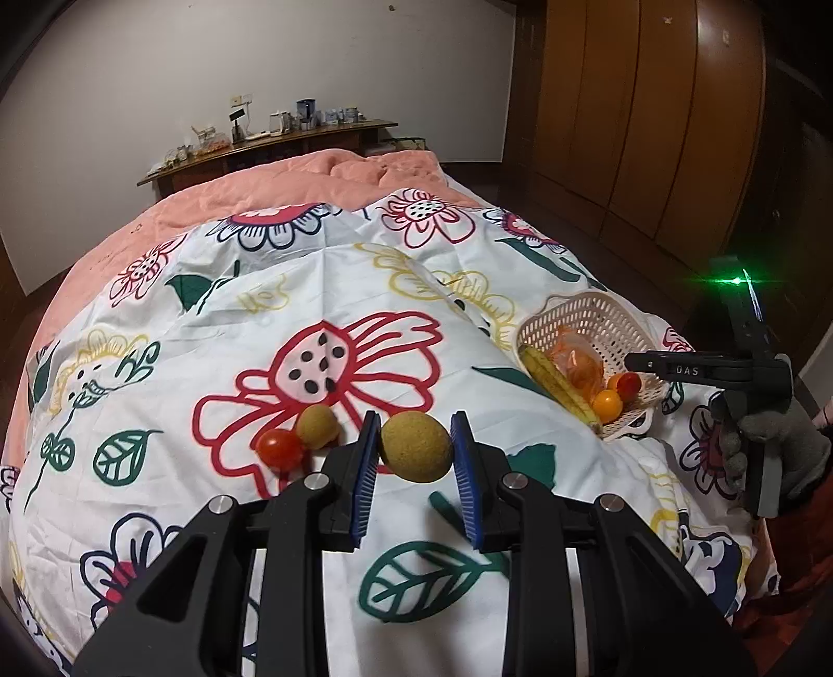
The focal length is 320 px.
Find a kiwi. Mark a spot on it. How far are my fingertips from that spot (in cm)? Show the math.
Where the fingertips would meet: at (412, 425), depth ≈ 13.1 cm
Kiwi: at (415, 447), depth ≈ 10.6 cm
Ahead = object depth − fingertip depth = 10.6 − 13.1 = -2.5 cm
Right of the fingertips ≈ 0.1 cm
Down from the fingertips ≈ 0.1 cm
Straight-line distance = √(ahead² + right² + down²) = √((-2.5)² + 0.1² + 0.1²) = 2.5 cm
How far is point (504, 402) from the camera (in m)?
0.199
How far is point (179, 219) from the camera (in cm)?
76.3
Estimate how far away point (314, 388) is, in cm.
22.7
